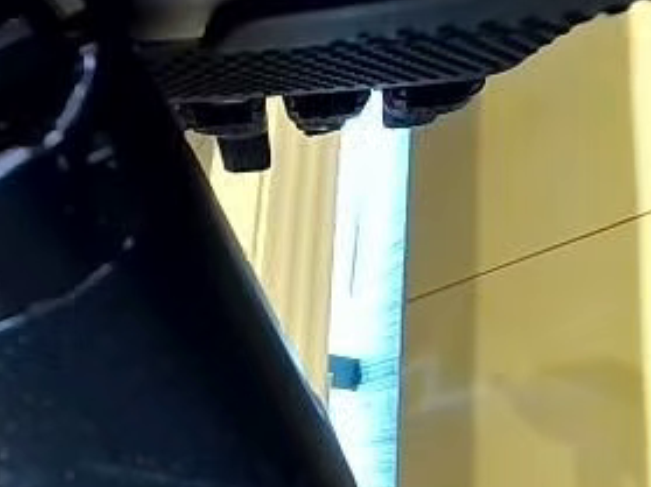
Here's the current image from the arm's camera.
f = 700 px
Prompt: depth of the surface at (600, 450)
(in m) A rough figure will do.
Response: About 0.62 m.

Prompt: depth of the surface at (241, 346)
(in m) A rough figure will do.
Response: About 0.07 m.

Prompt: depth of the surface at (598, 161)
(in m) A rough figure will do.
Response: About 0.71 m.

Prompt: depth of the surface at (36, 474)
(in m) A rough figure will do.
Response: About 0.07 m.

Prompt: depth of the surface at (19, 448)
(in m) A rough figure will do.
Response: About 0.07 m.

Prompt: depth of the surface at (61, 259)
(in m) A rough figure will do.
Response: About 0.06 m.

